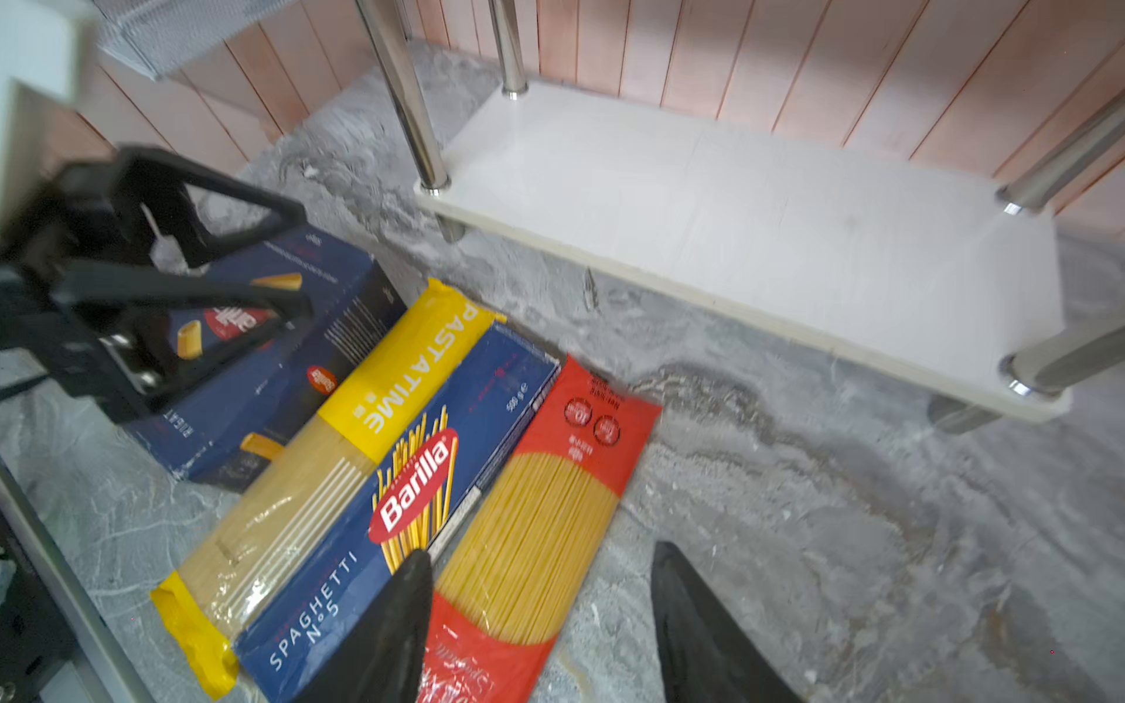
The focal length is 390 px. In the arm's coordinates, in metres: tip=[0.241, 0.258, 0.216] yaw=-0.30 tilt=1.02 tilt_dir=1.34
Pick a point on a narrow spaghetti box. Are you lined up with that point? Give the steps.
Narrow spaghetti box: at (447, 457)
Spot straight below the gripper: (563, 589)
Offset right in the image ~ -0.077 m
Offset up in the image ~ 0.076 m
Image right, in the arm's axes = (cos(yaw), sin(yaw)) = (cos(-0.30), sin(-0.30)) = (0.955, -0.296)
Image up, in the arm's axes = (-sin(yaw), cos(yaw)) = (0.296, 0.955)
Move = offset right * image right + offset up * image up = -0.077 * (0.955, -0.296) + 0.076 * (0.296, 0.955) = (-0.051, 0.095) m
Goal = tip + move = (0.241, 0.258) + (-0.051, 0.095) = (0.190, 0.353) m
Distance to move = sqrt((-0.051)**2 + 0.095**2) = 0.108 m
Lined up (within 0.02 m)? 0.108 >= 0.02, so no
